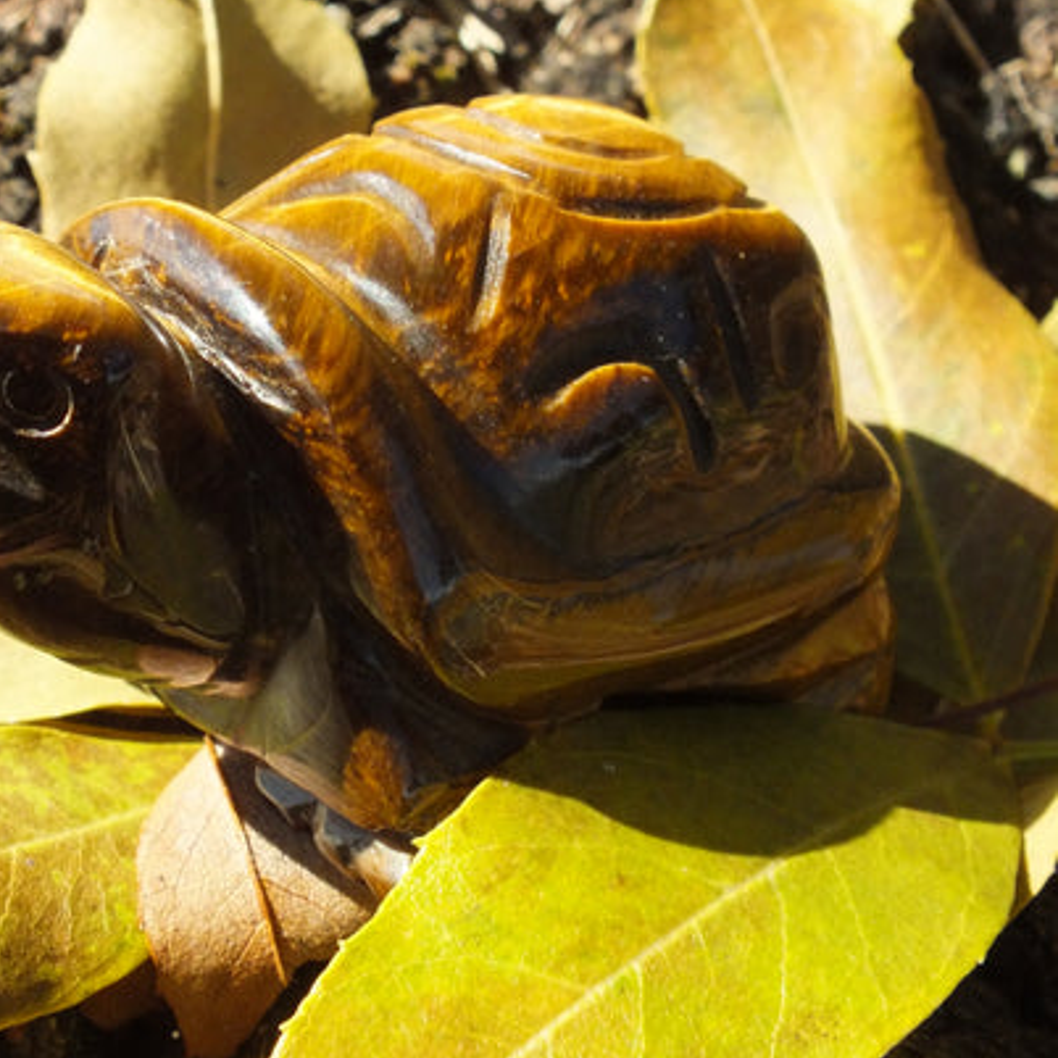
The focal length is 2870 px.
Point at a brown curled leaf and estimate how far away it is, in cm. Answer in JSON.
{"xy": [232, 904], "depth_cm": 13.7}
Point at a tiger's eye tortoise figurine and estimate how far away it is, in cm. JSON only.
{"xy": [401, 443], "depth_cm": 12.3}
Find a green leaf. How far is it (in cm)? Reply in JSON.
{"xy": [877, 261], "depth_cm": 15.4}
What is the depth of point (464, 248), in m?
0.125
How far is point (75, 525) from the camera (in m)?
0.123
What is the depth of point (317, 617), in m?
0.130
